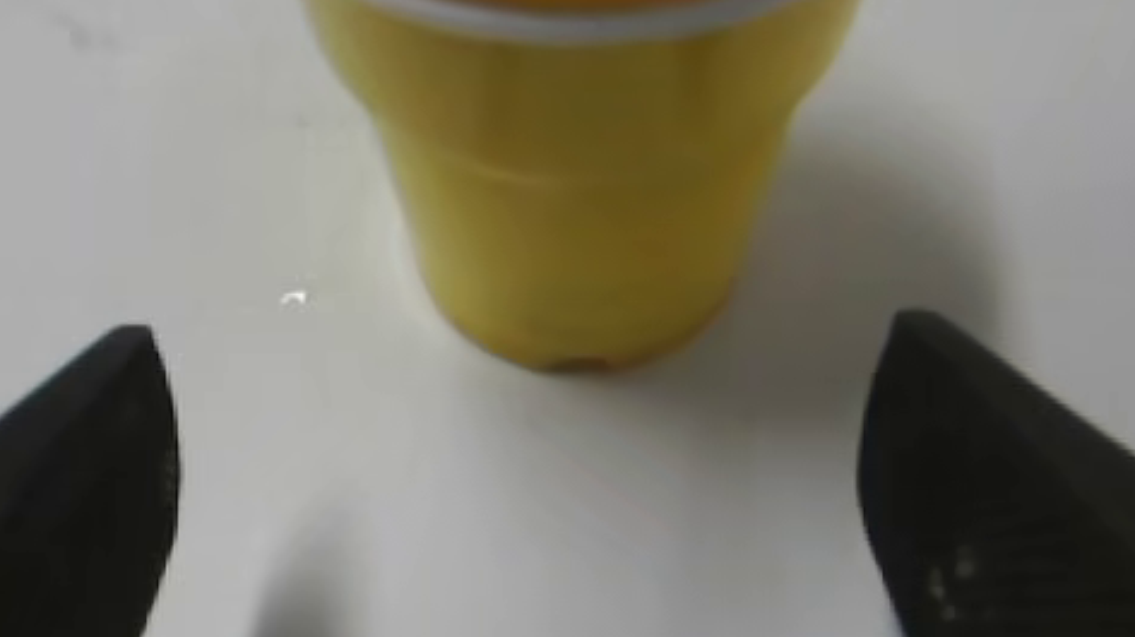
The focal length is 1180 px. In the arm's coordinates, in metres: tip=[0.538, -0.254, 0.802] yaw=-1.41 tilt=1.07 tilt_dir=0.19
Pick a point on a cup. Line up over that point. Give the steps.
Cup: at (580, 123)
Where the gripper would land: (537, 520)
Offset right in the picture ≈ 0.007 m
Offset up in the picture ≈ 0.011 m
Picture right, in the arm's axes = (cos(yaw), sin(yaw)) = (cos(-1.41), sin(-1.41)) = (0.160, -0.987)
Picture up, in the arm's axes = (-sin(yaw), cos(yaw)) = (0.987, 0.160)
Move = offset right × picture right + offset up × picture up = 0.007 × (0.160, -0.987) + 0.011 × (0.987, 0.160) = (0.012, -0.005) m
Target = tip + move = (0.538, -0.254) + (0.012, -0.005) = (0.550, -0.259) m
Length of the move = √(0.012² + (-0.005)²) = 0.013 m
Lined up already (within 0.02 m)? 0.013 < 0.02, so yes
